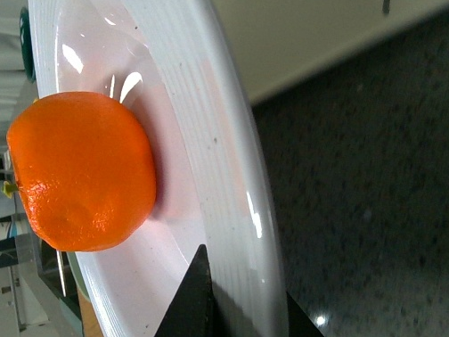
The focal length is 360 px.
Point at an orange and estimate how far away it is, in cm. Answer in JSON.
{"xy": [81, 152], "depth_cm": 13.5}
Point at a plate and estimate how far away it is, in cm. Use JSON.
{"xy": [146, 18], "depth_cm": 7.4}
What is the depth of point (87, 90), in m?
0.191
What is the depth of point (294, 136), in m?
0.164
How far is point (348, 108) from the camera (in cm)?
13.9
